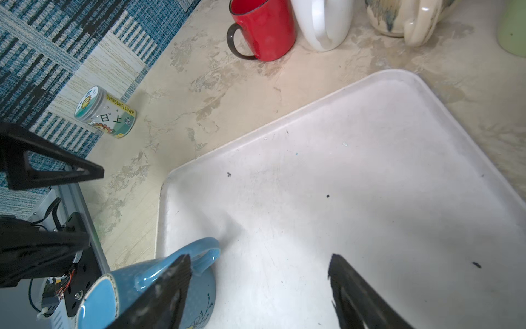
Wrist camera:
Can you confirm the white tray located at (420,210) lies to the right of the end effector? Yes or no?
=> Yes
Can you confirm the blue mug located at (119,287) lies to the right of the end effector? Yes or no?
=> No
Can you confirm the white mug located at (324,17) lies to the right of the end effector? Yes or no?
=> Yes
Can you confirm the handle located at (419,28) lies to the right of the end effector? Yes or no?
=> Yes
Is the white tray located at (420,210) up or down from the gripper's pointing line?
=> It's down.
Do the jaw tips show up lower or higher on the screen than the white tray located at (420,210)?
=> In the photo, the jaw tips appear lower than the white tray located at (420,210).
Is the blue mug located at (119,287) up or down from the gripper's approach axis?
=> Shift down.
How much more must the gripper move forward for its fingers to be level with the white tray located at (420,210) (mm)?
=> 68 millimeters or so.
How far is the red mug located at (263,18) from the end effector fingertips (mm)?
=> 293 millimeters, roughly.
